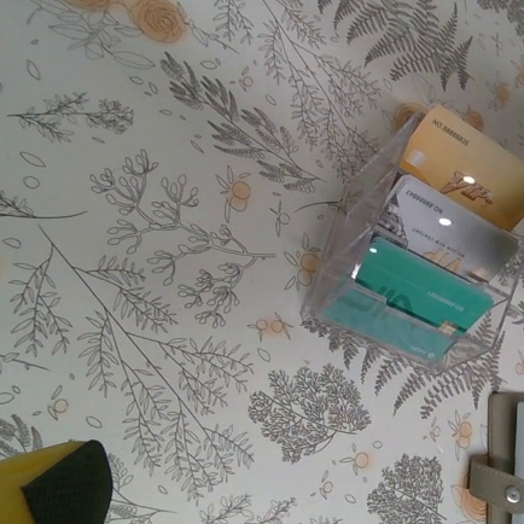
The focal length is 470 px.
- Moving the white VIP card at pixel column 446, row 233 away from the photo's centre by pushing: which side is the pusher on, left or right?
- left
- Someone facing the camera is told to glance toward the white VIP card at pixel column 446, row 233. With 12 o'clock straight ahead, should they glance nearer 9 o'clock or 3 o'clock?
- 9 o'clock
